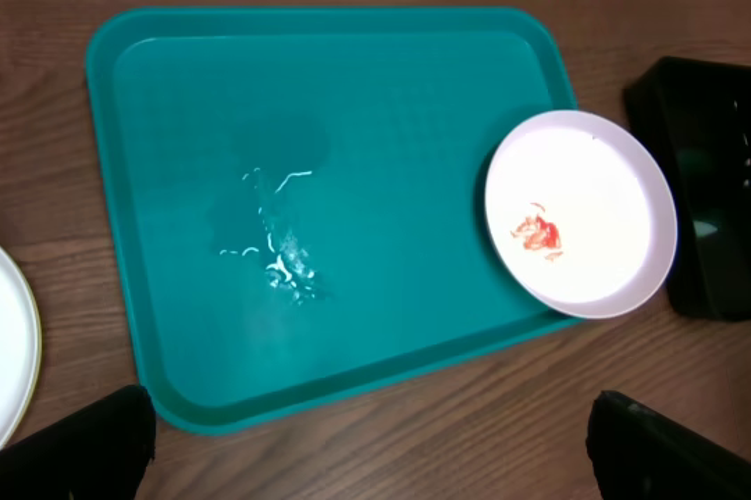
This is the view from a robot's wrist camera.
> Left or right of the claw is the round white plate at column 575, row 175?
Right
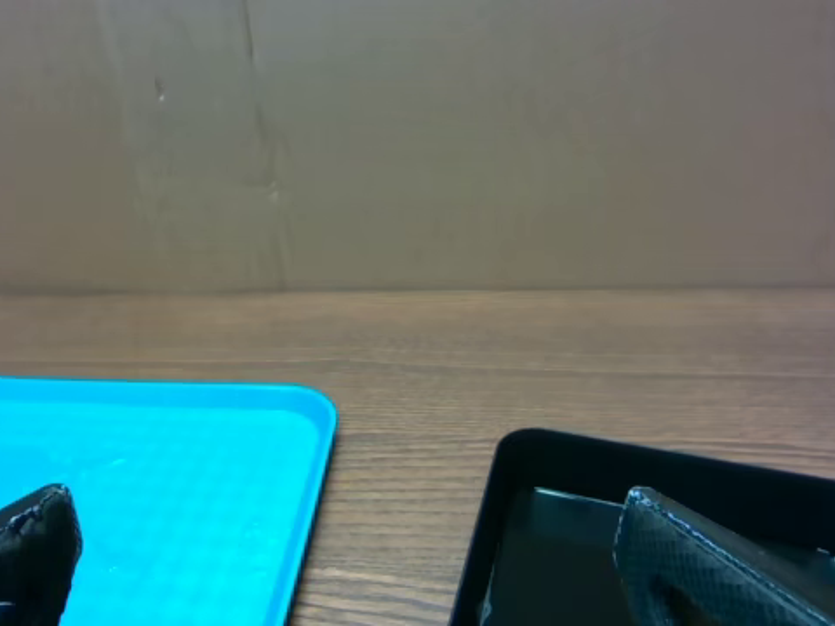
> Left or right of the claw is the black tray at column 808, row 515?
Right
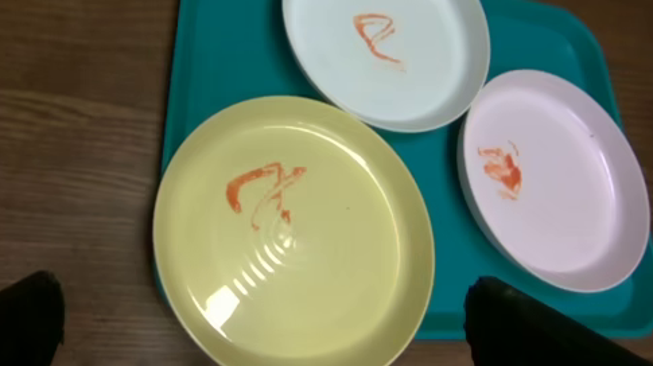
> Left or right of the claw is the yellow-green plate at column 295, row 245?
Right
